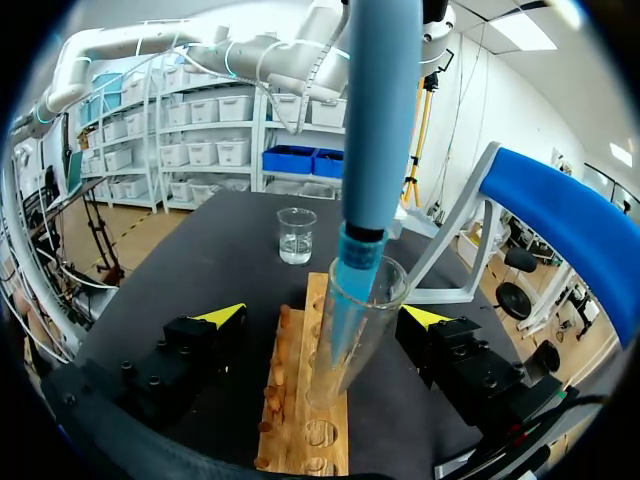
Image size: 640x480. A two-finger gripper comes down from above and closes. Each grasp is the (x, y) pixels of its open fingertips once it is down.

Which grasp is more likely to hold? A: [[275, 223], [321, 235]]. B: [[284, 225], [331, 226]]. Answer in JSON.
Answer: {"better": "A", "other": "finger_hits_object"}

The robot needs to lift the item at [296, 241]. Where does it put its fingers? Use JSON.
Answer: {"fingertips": [[270, 230], [320, 232]]}

